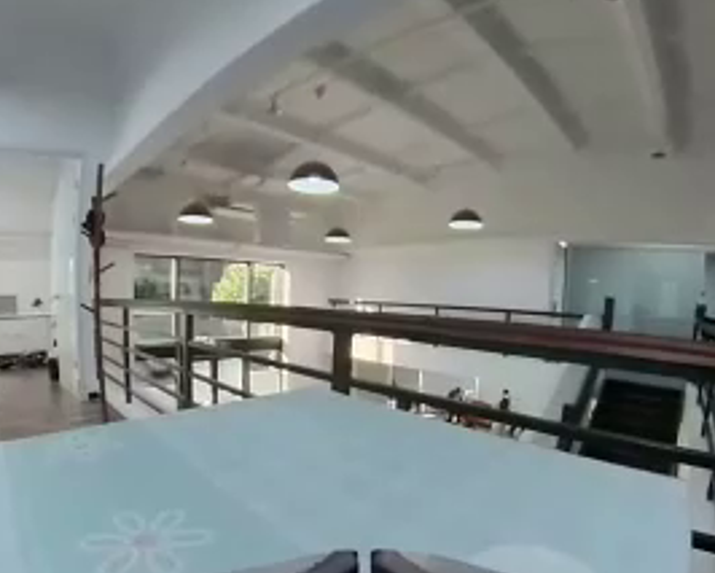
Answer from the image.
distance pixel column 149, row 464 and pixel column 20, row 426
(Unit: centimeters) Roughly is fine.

distance from pixel column 149, row 464 to pixel column 20, row 426 is roughly 329 cm

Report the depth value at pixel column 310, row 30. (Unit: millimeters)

Pixel column 310, row 30 has a depth from the camera of 1584 mm.

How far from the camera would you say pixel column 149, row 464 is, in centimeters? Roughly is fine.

From the viewpoint of this photo, pixel column 149, row 464 is 60 cm away.

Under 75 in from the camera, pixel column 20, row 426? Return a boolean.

False

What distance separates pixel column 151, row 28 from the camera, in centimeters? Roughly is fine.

Measured from the camera, pixel column 151, row 28 is 294 cm away.

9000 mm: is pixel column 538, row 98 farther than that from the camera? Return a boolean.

False

